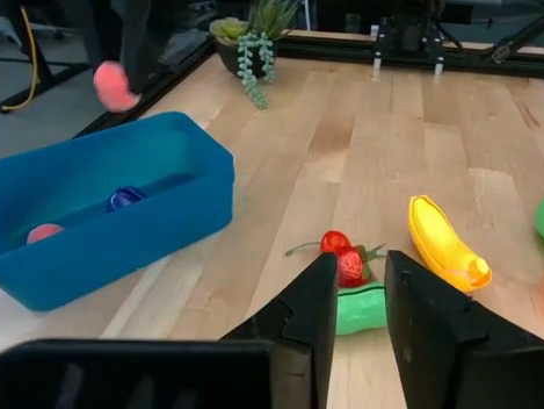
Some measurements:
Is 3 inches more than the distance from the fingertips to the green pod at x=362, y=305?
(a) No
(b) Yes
a
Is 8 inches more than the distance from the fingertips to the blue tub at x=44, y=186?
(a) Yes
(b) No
b
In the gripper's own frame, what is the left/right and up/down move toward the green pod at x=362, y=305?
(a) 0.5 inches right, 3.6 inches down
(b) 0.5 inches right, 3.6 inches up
a
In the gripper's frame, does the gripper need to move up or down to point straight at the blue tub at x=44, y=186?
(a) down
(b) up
a
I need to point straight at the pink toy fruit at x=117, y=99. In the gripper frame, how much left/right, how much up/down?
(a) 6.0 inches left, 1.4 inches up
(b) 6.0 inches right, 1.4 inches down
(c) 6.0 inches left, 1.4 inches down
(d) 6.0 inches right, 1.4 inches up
a
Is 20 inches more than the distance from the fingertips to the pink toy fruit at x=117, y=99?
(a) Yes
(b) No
a
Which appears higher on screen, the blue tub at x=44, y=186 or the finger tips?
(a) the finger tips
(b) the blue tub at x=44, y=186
b
